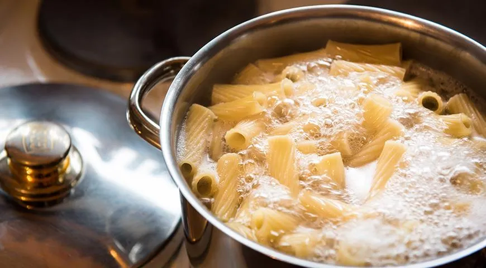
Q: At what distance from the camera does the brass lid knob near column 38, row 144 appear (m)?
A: 0.539 m.
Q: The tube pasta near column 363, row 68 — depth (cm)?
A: 49.9 cm.
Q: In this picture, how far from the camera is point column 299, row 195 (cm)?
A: 43.9 cm.
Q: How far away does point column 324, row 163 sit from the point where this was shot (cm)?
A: 44.7 cm.
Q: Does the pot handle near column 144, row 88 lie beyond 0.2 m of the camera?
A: Yes.
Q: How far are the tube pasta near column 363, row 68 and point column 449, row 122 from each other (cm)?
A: 6.4 cm.
